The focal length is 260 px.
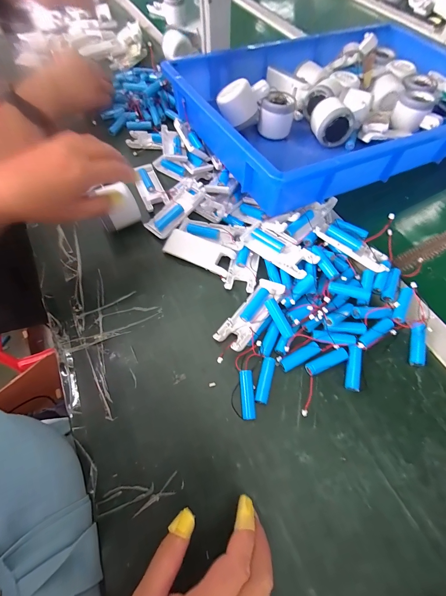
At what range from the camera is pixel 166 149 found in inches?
18.69

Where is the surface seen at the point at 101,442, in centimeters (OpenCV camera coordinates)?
(-12.8, 15.2, 27.8)

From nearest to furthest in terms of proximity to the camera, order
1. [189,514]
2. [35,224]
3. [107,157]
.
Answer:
[189,514], [107,157], [35,224]

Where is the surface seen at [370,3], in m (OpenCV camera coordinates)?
(0.463, -0.923, 0.829)

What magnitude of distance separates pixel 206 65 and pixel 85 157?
357 mm

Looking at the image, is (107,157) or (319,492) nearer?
(319,492)

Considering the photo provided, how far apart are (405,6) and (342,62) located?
611 millimetres

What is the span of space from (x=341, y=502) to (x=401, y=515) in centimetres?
5.6

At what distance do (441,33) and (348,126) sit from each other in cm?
58.7

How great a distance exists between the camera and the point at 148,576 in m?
0.200

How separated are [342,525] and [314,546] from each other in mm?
32

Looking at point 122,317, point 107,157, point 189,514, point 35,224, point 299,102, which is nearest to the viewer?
point 189,514

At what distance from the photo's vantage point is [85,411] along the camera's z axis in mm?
292

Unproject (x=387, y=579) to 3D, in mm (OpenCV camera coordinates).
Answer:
(143, 245, 230)

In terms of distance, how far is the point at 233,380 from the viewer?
307 mm

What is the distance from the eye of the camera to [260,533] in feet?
0.714

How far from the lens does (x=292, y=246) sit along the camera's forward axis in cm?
35.7

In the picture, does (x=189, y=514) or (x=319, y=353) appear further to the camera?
(x=319, y=353)

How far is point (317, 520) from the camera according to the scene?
0.810 ft

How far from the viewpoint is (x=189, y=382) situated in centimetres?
30.7

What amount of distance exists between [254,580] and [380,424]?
18.8 cm

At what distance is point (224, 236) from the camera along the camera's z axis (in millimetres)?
386

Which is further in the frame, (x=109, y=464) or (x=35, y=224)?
(x=35, y=224)
